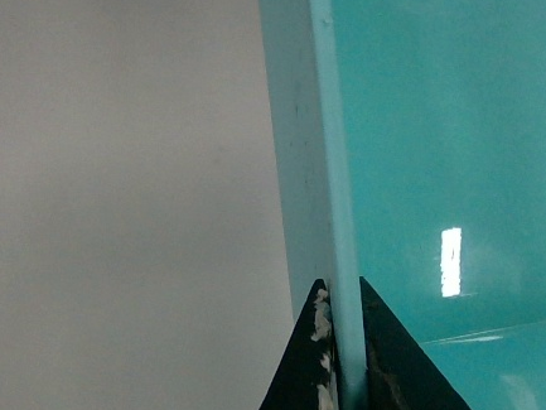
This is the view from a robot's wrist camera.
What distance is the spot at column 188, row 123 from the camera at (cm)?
41.1 centimeters.

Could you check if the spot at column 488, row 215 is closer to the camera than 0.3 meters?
Yes.

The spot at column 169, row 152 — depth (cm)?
39.9 centimeters.

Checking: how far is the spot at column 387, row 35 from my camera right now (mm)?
186 millimeters.

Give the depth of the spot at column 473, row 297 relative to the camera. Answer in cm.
19.1 centimeters.

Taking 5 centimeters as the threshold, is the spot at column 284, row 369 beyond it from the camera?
Yes.

